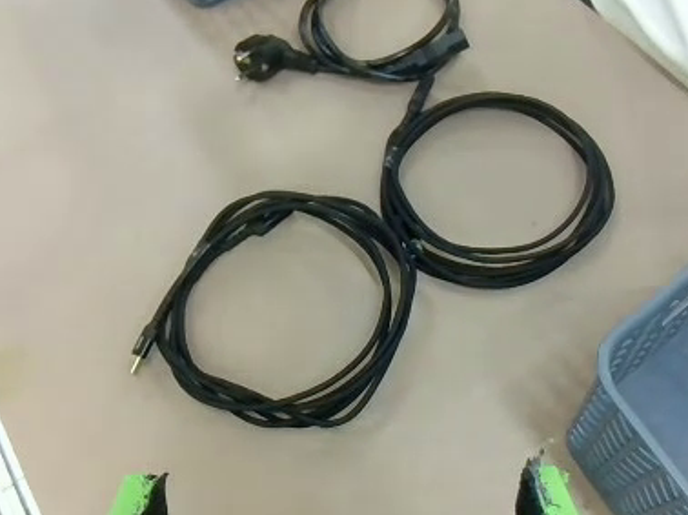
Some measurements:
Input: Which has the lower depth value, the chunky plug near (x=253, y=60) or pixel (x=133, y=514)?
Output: pixel (x=133, y=514)
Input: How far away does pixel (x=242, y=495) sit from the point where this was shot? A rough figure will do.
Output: 38 cm
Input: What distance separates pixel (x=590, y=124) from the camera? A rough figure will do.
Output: 49 cm
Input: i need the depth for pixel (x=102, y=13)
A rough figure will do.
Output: 62 cm
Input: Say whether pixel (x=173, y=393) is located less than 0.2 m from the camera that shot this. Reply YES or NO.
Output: NO
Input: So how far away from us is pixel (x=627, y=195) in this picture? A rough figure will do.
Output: 45 cm
